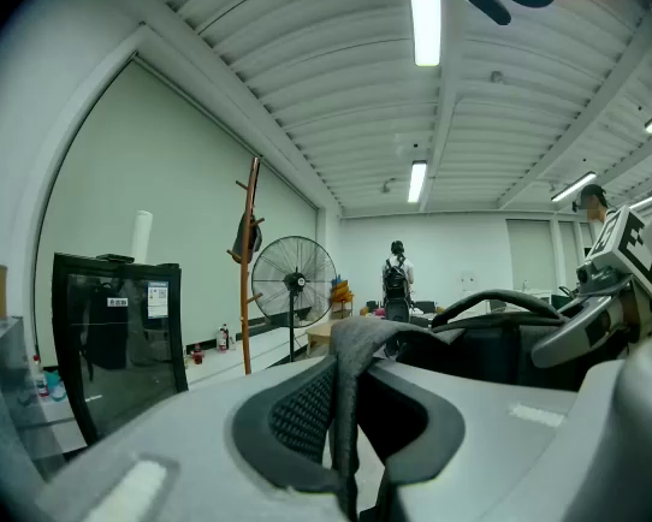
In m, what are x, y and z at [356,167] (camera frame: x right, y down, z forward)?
(0.487, -1.540, 2.789)

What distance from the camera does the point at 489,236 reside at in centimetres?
307.0

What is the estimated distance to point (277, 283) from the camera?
148.0 cm

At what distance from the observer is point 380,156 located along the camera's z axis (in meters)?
2.46

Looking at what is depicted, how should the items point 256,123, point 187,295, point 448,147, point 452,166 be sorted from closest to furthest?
point 187,295 → point 256,123 → point 448,147 → point 452,166

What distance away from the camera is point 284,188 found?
265.8cm

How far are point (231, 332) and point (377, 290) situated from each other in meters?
3.09

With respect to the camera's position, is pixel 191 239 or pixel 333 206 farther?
pixel 333 206

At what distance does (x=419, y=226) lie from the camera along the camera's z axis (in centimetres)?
374.0

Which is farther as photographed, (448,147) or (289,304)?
(448,147)

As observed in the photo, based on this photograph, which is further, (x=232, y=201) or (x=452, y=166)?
(x=452, y=166)

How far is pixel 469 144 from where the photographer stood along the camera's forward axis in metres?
1.79

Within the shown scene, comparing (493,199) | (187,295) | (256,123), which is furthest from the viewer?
(493,199)

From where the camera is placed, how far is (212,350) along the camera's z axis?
4.579 ft

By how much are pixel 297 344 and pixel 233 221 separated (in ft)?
5.72

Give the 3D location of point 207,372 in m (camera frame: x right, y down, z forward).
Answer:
(-0.893, 0.811, 1.093)

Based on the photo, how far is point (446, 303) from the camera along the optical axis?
322.7 centimetres

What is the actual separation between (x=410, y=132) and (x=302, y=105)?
1.34 m

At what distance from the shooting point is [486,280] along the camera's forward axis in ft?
9.75

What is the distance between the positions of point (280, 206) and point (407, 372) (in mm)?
2716

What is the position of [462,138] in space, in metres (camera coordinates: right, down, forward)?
(1.714, -1.604, 1.729)

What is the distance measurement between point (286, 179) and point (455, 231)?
352.8 cm

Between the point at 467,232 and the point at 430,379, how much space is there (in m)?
4.46
